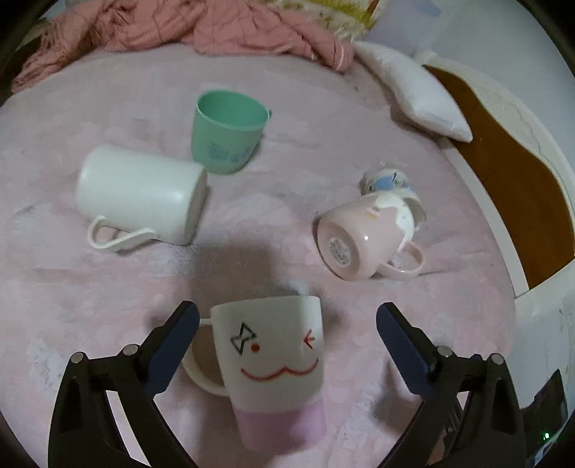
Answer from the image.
Before I pick it up, is the pink mug at (362, 234) wider than 0.13 m? Answer yes or no. no
Let me know the depth of the pillow at (424, 99). In m, please. Use a full sentence. The pillow at (424, 99) lies at roughly 0.538 m from the camera.
